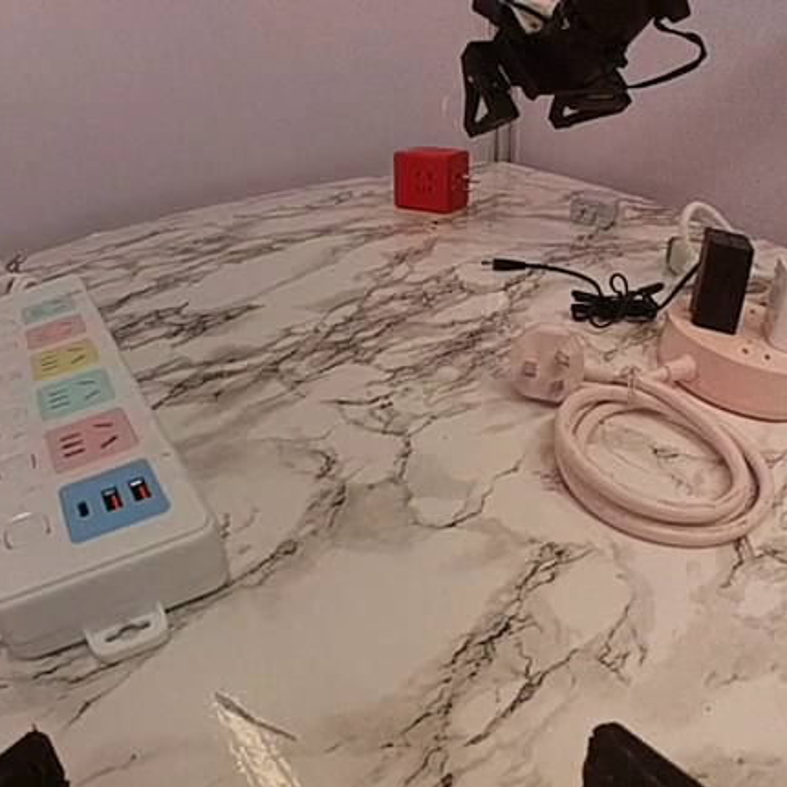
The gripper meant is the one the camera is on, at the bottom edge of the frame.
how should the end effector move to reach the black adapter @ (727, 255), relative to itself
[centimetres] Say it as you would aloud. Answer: Right twenty-one centimetres; up seven centimetres; forward twenty-one centimetres
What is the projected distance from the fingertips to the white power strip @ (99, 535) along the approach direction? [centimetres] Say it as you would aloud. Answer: Nine centimetres
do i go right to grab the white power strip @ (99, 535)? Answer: No
